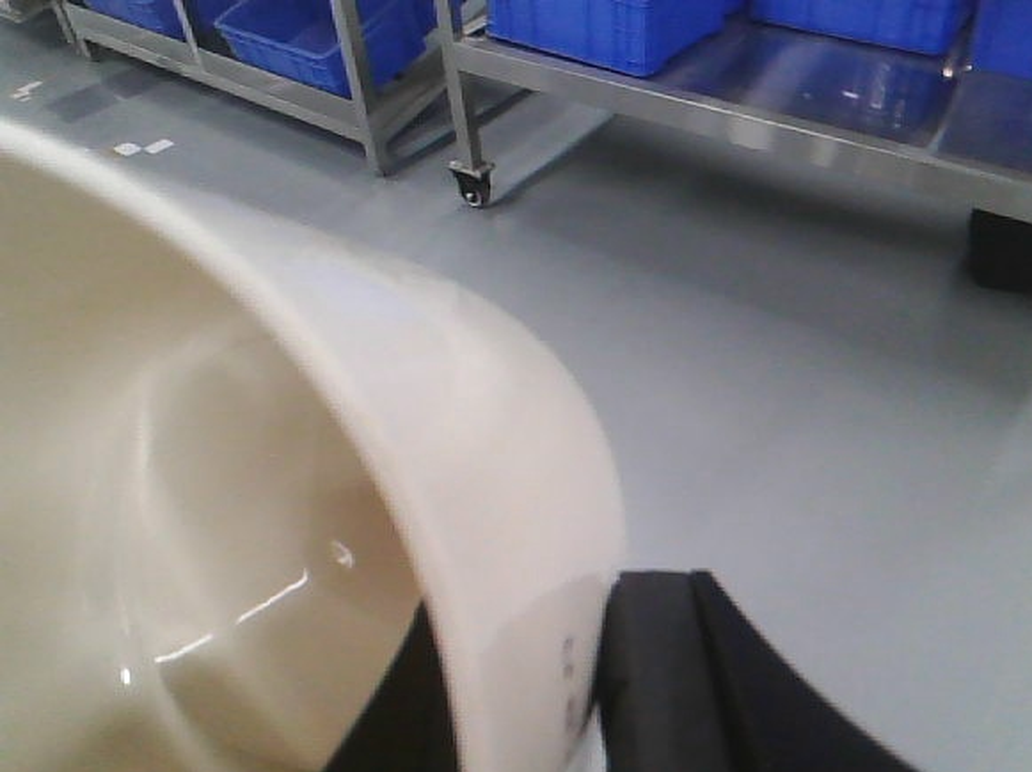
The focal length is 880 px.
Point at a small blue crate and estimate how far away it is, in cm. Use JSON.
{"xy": [629, 36], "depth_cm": 154.5}
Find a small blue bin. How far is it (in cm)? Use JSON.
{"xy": [910, 25], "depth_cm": 155.5}
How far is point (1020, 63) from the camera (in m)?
1.475
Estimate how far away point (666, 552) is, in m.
1.251
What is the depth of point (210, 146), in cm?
222.9
